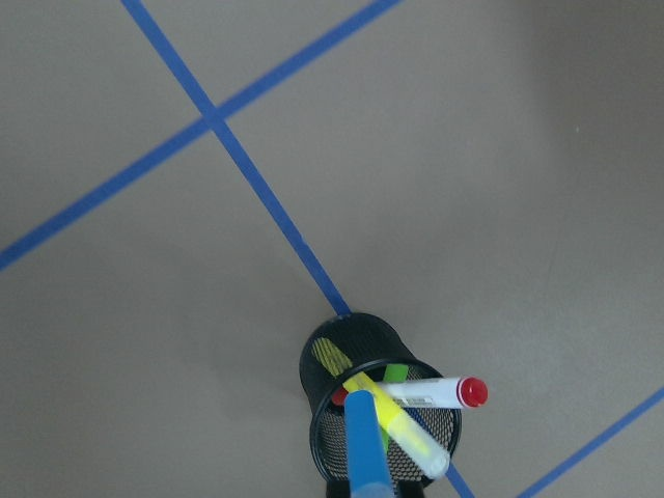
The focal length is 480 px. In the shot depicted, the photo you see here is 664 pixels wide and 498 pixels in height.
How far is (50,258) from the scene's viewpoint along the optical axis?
319 millimetres

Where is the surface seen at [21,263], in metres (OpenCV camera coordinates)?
(-0.206, 0.010, 0.316)

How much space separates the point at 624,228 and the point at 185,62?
0.359 metres

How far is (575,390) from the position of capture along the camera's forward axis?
0.407 metres

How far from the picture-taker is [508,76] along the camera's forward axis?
13.88 inches

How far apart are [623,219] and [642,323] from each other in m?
0.094

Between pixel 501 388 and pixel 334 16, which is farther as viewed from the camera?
pixel 501 388

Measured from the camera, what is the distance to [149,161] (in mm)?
319

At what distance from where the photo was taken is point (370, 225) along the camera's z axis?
35.3 cm

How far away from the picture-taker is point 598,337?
40.2 cm

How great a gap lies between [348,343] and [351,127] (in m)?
0.151

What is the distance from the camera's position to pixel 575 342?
399mm

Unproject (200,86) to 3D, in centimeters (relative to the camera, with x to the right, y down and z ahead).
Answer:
(-8.7, -10.6, 31.6)

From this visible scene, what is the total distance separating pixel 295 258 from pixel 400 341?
0.313 ft

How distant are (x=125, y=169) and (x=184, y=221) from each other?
5.0 centimetres

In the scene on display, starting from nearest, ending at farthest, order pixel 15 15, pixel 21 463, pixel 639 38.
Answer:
pixel 15 15 → pixel 21 463 → pixel 639 38

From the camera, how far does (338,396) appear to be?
0.301m

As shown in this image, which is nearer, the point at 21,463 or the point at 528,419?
the point at 21,463

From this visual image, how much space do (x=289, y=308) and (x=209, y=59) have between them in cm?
18.0

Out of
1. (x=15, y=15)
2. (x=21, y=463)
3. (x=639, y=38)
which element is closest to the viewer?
(x=15, y=15)

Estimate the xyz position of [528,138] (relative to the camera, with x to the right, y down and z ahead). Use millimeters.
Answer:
(149, -83, 363)

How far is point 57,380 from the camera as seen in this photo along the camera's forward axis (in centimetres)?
33.3

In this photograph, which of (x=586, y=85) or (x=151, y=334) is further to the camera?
(x=586, y=85)
